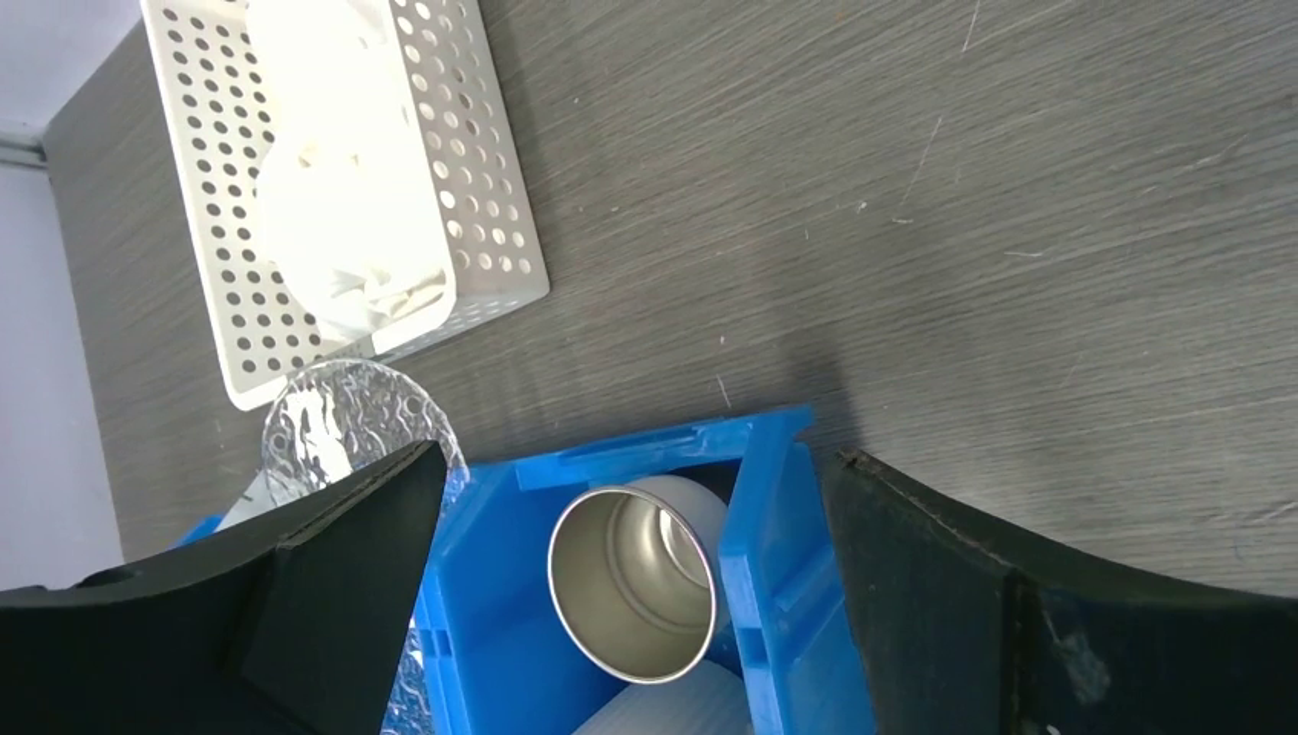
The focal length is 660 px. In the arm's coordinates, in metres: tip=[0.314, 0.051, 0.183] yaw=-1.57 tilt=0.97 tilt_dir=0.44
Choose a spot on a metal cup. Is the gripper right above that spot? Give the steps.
Metal cup: at (637, 597)
Where the gripper would land: (813, 410)
Error right in the picture ≈ -0.073 m
Error up in the picture ≈ -0.085 m
Picture right, in the arm's axes = (cos(yaw), sin(yaw)) = (cos(-1.57), sin(-1.57)) = (0.001, -1.000)
Picture up, in the arm's axes = (-sin(yaw), cos(yaw)) = (1.000, 0.001)
Move = error right × picture right + error up × picture up = -0.073 × (0.001, -1.000) + (-0.085) × (1.000, 0.001) = (-0.085, 0.073) m
New position = tip + move = (0.314, 0.051) + (-0.085, 0.073) = (0.229, 0.124) m
Distance to move = √((-0.085)² + 0.073²) = 0.112 m
Lined up (within 0.02 m)? 0.112 ≥ 0.02, so no
